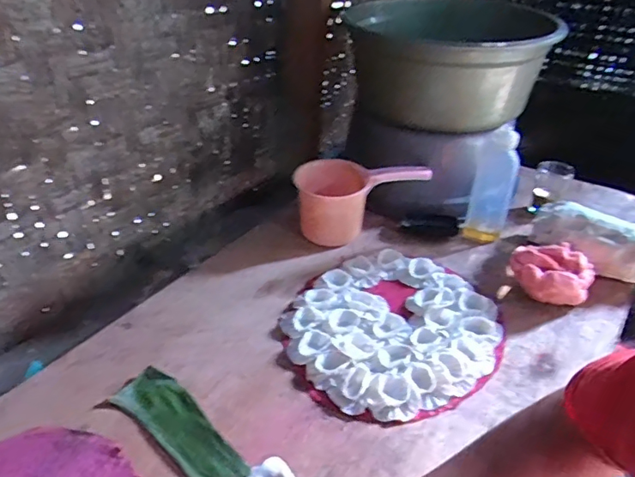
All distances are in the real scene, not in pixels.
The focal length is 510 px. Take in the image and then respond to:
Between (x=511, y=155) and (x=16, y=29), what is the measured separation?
2.579 feet

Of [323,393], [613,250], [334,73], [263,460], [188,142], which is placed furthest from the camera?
[334,73]

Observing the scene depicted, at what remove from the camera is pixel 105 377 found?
0.694 metres

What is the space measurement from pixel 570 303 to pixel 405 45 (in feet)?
1.647

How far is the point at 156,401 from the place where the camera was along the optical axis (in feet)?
2.173

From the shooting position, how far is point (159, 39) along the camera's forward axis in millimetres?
880

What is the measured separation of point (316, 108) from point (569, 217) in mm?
701

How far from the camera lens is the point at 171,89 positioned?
37.79 inches

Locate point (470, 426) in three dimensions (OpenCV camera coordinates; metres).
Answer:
(0.194, 0.239, 0.652)

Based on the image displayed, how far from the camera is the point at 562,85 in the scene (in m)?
1.963

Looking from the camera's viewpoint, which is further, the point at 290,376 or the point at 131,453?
the point at 290,376

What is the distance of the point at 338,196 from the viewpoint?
2.928 feet

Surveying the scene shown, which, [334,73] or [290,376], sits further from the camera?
[334,73]

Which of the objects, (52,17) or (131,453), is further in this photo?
(52,17)

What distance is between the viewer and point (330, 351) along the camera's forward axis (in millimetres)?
725

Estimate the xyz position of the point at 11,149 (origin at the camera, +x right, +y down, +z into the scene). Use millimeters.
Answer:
(-444, -129, 746)

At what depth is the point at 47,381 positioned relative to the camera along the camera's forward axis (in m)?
0.693

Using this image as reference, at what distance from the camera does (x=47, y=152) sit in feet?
2.585

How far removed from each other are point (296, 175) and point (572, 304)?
507 millimetres

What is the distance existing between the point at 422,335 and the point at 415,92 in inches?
18.14

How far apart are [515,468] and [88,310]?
29.61 inches

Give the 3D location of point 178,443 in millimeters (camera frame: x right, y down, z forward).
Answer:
(-167, 246, 615)

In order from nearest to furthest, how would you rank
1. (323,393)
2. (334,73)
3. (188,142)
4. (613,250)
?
1. (323,393)
2. (613,250)
3. (188,142)
4. (334,73)
